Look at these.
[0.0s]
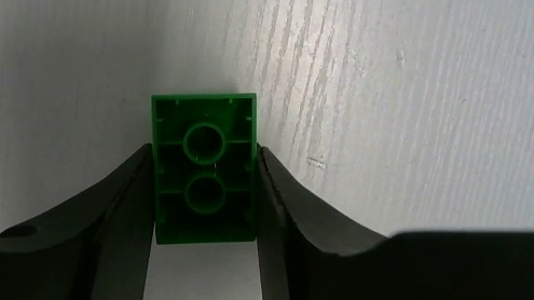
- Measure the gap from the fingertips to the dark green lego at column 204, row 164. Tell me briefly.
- Something like 2.0 centimetres.
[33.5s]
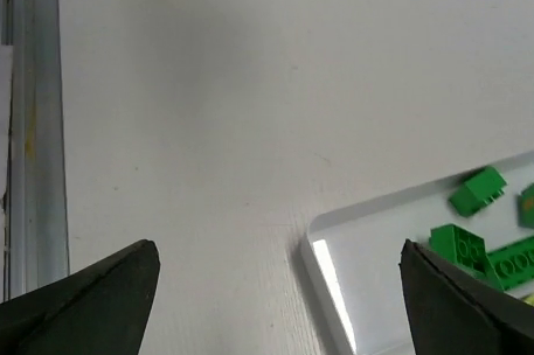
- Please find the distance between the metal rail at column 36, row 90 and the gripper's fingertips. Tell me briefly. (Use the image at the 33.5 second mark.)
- 34.6 centimetres.
